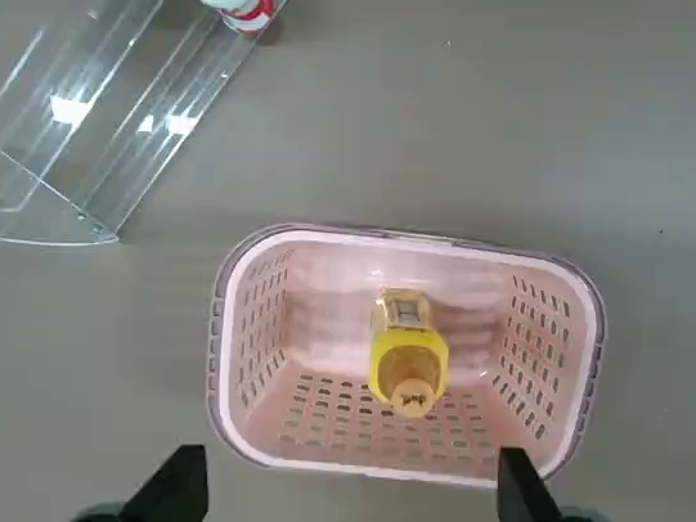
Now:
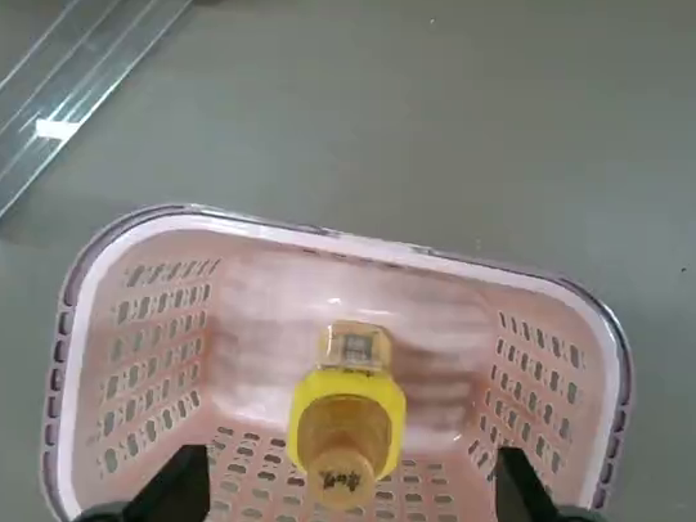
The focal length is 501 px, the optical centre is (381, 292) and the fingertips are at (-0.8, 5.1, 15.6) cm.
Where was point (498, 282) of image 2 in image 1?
[510, 262]
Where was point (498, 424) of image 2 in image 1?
[514, 361]
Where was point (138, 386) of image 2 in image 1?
[253, 348]
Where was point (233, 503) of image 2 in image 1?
[325, 426]
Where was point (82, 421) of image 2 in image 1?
[232, 373]
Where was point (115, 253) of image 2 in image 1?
[246, 261]
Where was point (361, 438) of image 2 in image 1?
[423, 372]
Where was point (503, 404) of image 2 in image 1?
[517, 346]
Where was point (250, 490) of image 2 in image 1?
[334, 417]
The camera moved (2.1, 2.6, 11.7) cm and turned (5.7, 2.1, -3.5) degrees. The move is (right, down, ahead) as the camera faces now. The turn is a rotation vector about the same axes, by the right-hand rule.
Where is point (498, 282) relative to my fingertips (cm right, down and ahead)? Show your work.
In image 1: (510, 262)
Lens distortion: small
With the camera's turn undone = (510, 262) rotated by (-5.7, -2.1, 3.5) degrees = (491, 319)
Shift in y = 319 − 282 = 37 px
Pixels from centre = 319 − 292 = 27 px
Depth = (focal length × move down − pixels from centre × move ahead) / shift = (501 × 2.6 − 27 × 11.7) / 37 = (1302.6 − 315.9) / 37 = 986.7 / 37 = 26.7 cm
Right of the camera = (x − centre x) × depth / focal length = (498 − 381) × 26.7 / 501 = 6.2 cm
Down from the camera = (y − centre y) × depth / focal length = (282 − 292) × 26.7 / 501 = -0.5 cm
From the fingertips = (right, down, depth) − fingertips = (6.2, -0.5, 26.7) − (-0.8, 5.1, 15.6) = (7.0, -5.6, 11.1) cm
Would the fingertips close on that exact spot? no
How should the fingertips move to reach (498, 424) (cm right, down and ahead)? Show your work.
In image 1: (514, 361)
Lens distortion: small
With the camera's turn undone = (514, 361) rotated by (-5.7, -2.1, 3.5) degrees = (491, 419)
Shift in x = 491 − 498 = -7 px, too small to triangulate
Estimated depth ≈ 38.6 cm
Right of the camera = (x − centre x) × depth / focal length = (498 − 381) × 38.6 / 501 = 9.0 cm
Down from the camera = (y − centre y) × depth / focal length = (424 − 292) × 38.6 / 501 = 10.2 cm
From the fingertips = (right, down, depth) − fingertips = (9.0, 10.2, 38.6) − (-0.8, 5.1, 15.6) = (9.8, 5.1, 23.0) cm
Would the fingertips close on that exact spot? no
